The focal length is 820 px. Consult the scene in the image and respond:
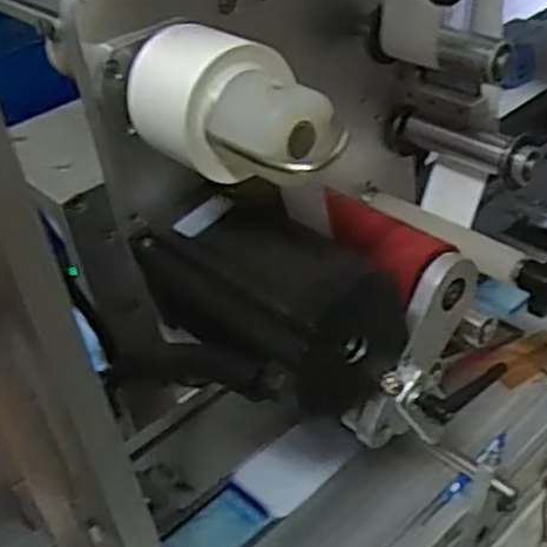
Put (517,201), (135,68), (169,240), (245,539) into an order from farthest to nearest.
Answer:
1. (517,201)
2. (245,539)
3. (169,240)
4. (135,68)

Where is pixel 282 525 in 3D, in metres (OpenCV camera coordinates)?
(0.007, 0.185, 0.601)

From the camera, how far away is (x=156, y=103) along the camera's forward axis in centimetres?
45.0

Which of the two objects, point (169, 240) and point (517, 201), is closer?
point (169, 240)

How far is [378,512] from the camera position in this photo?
608mm

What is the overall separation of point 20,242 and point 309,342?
16.7 cm

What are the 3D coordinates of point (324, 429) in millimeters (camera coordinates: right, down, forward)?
(42, 126, 661)

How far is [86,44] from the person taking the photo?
45.5 cm

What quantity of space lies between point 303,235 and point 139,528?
0.200m

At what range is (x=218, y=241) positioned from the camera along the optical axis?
50.4cm

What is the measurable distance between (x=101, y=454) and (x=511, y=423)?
1.147ft

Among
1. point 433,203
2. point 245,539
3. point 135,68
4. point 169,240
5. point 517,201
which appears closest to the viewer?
point 135,68

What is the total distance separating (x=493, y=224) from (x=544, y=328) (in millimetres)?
167

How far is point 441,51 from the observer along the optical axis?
0.525 meters

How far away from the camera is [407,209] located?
25.89 inches

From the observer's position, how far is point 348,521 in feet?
1.967

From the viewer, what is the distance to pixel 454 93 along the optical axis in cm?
61.9

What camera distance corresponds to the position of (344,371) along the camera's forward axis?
477mm

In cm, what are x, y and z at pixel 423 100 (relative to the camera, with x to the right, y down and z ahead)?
(11.8, -13.6, 63.7)

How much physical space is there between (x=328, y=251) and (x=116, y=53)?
163 millimetres

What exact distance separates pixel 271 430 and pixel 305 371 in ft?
0.783

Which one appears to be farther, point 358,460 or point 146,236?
point 358,460

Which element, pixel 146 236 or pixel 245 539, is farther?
pixel 245 539
